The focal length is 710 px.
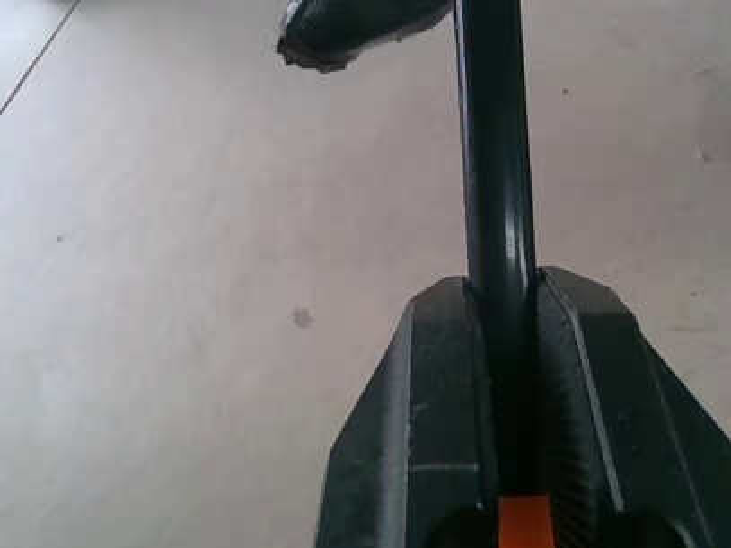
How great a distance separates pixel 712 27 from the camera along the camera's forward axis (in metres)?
0.261

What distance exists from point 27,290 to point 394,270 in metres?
0.125

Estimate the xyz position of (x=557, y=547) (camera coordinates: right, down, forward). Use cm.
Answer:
(2.0, 2.9, 7.3)

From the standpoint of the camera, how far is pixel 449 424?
6.4cm

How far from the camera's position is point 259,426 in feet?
0.661

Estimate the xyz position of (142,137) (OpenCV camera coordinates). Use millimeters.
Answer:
(-86, -54, 284)

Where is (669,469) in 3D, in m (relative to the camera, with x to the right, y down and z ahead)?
(0.026, 0.017, 0.060)

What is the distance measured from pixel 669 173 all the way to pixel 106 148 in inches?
8.24

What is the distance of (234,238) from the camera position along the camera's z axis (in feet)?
0.801

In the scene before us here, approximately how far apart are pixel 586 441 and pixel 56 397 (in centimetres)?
19.4

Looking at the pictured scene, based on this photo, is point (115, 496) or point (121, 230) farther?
point (121, 230)

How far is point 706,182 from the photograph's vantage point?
221mm

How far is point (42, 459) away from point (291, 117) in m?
0.144

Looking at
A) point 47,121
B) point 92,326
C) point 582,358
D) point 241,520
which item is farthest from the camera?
point 47,121

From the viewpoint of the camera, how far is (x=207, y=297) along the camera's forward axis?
9.12 inches

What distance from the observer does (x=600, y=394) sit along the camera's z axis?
66mm

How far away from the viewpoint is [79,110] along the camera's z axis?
0.302m

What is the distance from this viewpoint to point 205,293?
0.763 ft

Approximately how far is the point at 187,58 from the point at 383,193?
12.5 centimetres

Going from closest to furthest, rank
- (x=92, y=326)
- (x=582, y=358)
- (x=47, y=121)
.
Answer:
(x=582, y=358) → (x=92, y=326) → (x=47, y=121)

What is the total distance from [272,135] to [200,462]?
126 mm

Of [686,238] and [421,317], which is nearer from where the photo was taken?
[421,317]

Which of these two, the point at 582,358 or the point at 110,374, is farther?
the point at 110,374
